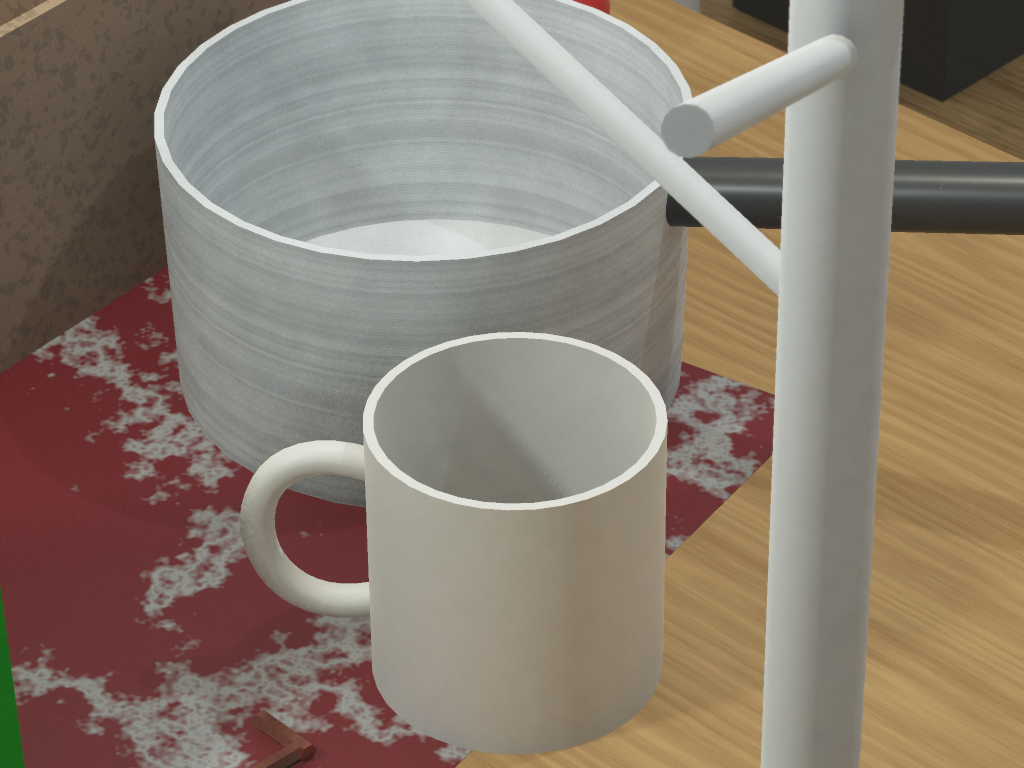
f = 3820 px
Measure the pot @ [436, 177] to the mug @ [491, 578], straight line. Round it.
28 cm

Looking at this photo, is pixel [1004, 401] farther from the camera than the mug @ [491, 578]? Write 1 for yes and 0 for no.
1

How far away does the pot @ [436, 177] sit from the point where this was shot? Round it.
131 cm

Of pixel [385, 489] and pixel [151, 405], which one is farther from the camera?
Pixel [151, 405]

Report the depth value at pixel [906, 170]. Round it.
115 cm

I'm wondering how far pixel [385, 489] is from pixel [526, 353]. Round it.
7 cm

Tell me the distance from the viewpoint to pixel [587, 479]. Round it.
113 cm

